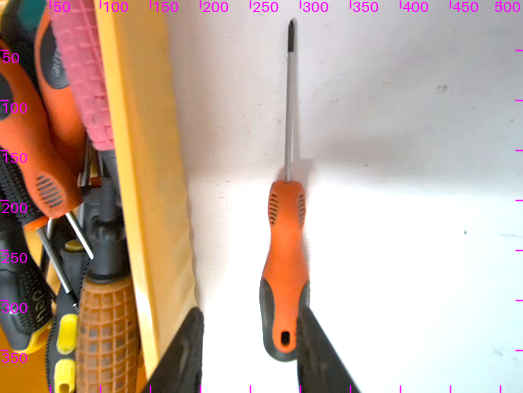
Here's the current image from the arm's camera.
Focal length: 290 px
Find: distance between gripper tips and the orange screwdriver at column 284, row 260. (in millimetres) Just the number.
47
